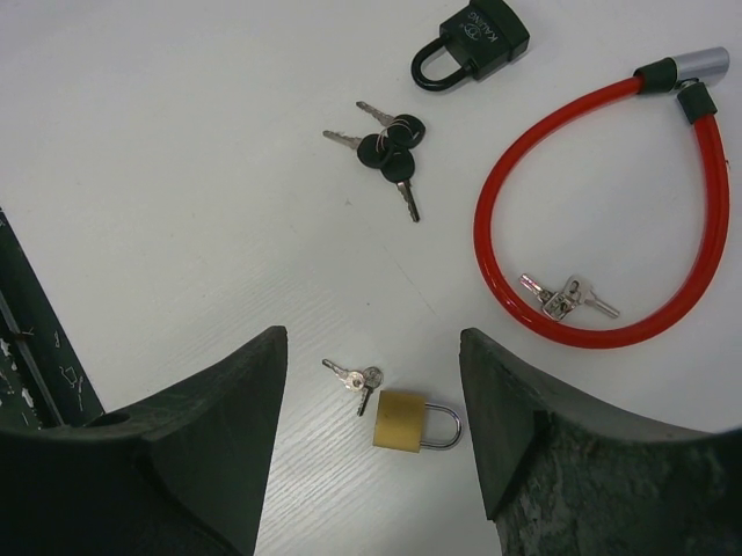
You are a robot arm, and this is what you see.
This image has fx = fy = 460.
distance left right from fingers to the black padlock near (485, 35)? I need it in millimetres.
84 mm to the right.

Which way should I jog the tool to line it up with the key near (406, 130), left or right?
Right.

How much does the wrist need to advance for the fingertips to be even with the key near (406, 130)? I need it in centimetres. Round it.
24 cm.

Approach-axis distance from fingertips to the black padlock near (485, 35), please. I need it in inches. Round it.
11 in.

